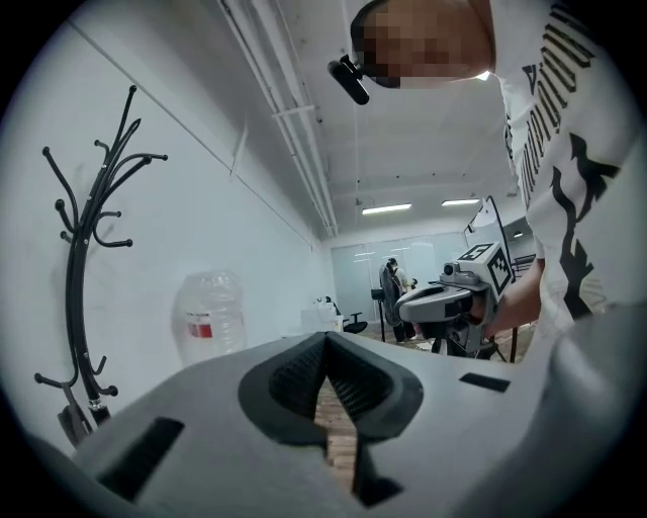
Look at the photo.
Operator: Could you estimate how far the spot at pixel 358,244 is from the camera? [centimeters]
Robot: Around 428.0 centimeters
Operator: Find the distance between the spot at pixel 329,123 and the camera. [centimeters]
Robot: Around 201.2 centimeters
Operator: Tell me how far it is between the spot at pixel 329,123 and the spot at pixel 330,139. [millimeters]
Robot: Around 302 millimeters
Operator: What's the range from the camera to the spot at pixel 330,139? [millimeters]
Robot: Around 2303 millimeters
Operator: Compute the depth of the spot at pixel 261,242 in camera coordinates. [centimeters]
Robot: Around 137.1 centimeters
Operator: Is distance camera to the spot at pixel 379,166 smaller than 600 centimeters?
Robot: Yep
